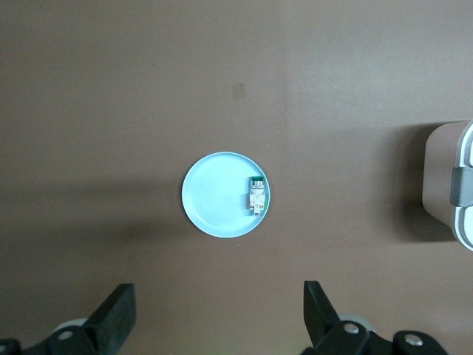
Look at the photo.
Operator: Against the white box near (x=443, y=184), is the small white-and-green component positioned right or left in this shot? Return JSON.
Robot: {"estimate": "left"}
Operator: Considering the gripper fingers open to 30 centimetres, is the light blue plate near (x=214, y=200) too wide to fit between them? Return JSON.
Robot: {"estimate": false}
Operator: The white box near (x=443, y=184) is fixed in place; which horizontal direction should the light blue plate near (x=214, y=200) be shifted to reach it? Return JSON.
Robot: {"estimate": "right"}
